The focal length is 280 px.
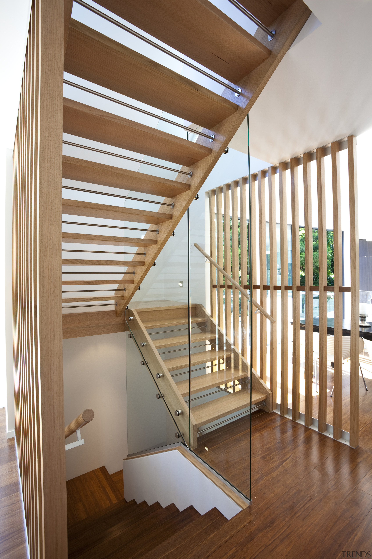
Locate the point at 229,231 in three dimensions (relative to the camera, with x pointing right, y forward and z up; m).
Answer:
(0.33, 2.12, 0.37)

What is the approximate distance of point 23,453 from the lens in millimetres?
1730

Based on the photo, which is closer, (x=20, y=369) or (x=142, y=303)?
(x=20, y=369)

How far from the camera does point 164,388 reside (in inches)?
107

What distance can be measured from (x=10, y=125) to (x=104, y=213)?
52.2 inches

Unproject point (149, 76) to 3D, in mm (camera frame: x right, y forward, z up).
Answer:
(-175, 1340, 971)

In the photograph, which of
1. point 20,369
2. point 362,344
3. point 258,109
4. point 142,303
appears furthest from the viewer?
point 362,344

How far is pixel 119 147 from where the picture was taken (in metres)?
1.83

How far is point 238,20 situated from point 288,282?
7.89ft

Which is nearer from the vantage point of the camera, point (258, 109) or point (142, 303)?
point (258, 109)

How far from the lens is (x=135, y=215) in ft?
7.36

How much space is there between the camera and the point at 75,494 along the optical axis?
3381 millimetres

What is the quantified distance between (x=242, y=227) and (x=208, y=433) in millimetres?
1627

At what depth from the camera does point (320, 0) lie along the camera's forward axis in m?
1.30

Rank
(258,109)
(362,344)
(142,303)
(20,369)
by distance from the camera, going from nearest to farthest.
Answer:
(20,369)
(258,109)
(142,303)
(362,344)

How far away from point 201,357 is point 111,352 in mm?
2069

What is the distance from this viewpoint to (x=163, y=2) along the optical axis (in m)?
1.13

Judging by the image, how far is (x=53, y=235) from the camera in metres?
1.01

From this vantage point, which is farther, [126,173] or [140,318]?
[140,318]

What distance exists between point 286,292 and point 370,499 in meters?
1.87

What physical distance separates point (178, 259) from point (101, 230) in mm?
1701

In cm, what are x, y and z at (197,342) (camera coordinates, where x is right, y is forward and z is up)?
(9, 227, -51)

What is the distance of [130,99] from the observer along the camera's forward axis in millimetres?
4141
